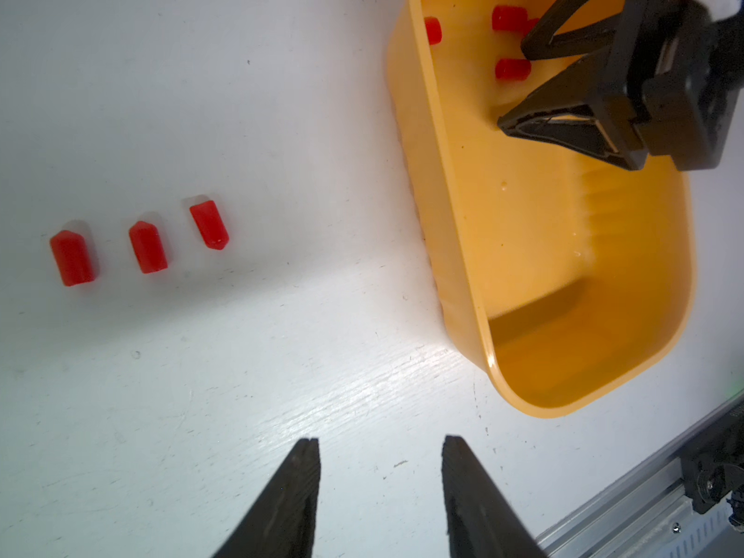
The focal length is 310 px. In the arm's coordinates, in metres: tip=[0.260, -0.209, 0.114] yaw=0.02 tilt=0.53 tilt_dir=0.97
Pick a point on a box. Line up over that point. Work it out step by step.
Box: at (537, 233)
Where the gripper would land: (329, 355)
Error right in the picture ≈ 0.156 m
Error up in the picture ≈ 0.074 m
Picture right, in the arm's axes = (cos(yaw), sin(yaw)) = (cos(0.02), sin(0.02)) = (1.000, 0.020)
Picture up, in the arm's axes = (-sin(yaw), cos(yaw)) = (-0.020, 1.000)
Move = error right × picture right + error up × picture up = 0.156 × (1.000, 0.020) + 0.074 × (-0.020, 1.000) = (0.155, 0.077) m
Target = tip + move = (0.260, -0.209) + (0.155, 0.077) = (0.415, -0.132) m
Length of the move = √(0.155² + 0.077²) = 0.173 m
Lined up already (within 0.02 m)? 0.173 ≥ 0.02, so no
